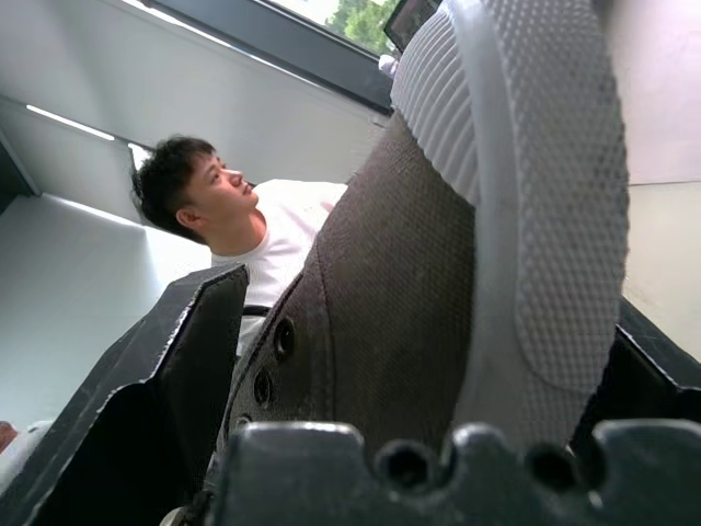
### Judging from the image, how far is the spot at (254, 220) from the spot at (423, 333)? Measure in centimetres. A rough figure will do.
89

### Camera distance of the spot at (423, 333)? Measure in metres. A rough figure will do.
0.07

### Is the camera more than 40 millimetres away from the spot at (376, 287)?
Yes

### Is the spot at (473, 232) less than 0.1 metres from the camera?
Yes

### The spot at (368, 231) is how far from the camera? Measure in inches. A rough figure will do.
3

